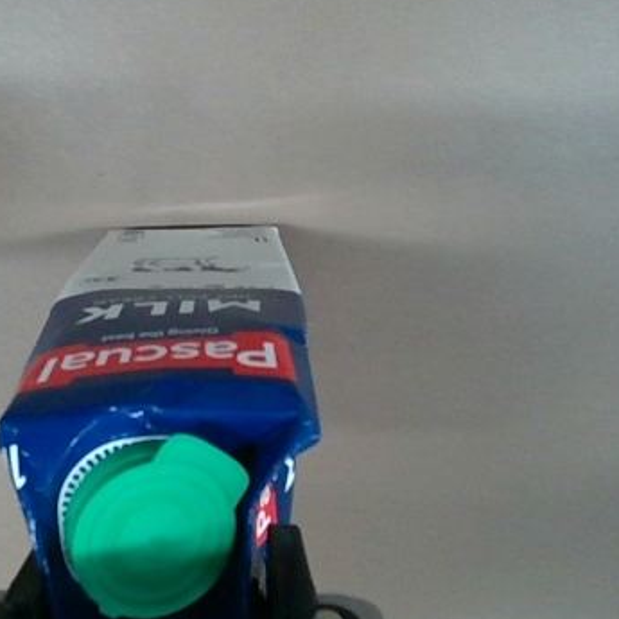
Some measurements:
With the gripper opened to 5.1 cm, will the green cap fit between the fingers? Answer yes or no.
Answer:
yes
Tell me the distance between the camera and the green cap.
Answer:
~12.2 cm
